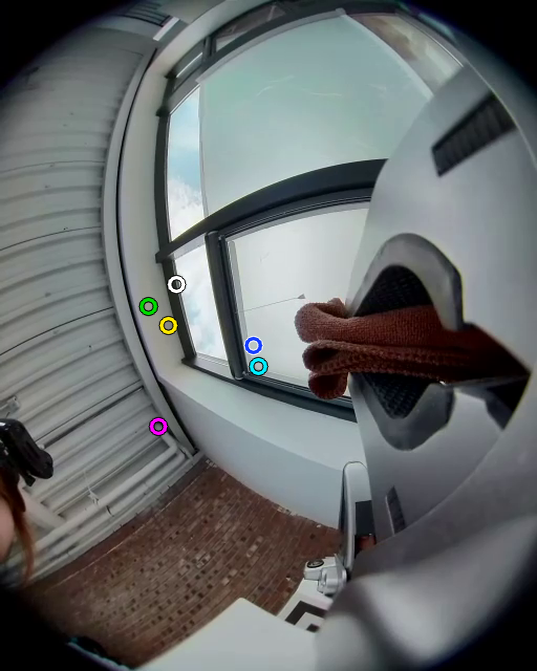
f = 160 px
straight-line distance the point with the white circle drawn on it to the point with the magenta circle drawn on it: 1.525 metres.
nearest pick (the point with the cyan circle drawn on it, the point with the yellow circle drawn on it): The point with the cyan circle drawn on it.
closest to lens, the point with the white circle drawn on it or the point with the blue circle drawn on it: The point with the blue circle drawn on it.
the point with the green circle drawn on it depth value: 1.093 metres.
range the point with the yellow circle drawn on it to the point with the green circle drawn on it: 0.234 metres.
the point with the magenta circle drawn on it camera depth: 1.436 metres.
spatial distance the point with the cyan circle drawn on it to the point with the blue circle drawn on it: 0.145 metres.
